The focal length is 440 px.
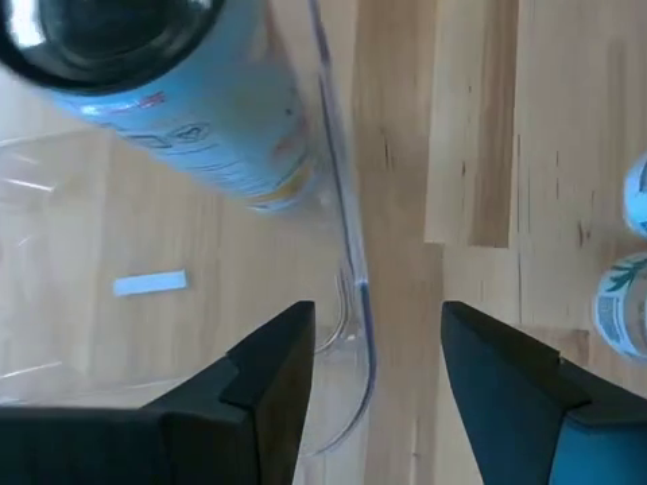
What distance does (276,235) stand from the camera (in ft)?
0.777

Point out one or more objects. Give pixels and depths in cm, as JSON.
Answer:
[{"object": "binned can", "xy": [169, 94], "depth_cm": 8.4}]

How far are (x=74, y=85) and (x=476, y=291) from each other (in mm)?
198

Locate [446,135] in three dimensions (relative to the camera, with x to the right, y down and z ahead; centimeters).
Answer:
(6.6, -5.7, 23.0)

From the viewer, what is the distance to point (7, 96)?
0.845ft

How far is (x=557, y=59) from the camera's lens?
226mm

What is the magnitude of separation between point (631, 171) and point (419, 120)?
0.361 feet

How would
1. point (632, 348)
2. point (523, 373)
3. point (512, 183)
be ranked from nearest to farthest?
point (523, 373) → point (632, 348) → point (512, 183)

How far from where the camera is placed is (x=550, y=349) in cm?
7.6

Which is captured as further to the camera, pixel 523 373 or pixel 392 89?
pixel 392 89

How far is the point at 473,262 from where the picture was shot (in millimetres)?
225

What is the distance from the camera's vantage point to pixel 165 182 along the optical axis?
245 millimetres

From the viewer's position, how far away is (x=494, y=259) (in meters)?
0.224

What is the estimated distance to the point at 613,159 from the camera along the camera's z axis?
8.65 inches

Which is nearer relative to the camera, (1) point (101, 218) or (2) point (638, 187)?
(2) point (638, 187)

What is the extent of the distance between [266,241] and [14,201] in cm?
14.7

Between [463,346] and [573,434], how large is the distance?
1.40 inches

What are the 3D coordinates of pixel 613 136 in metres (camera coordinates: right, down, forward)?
(0.152, -0.056, 0.220)
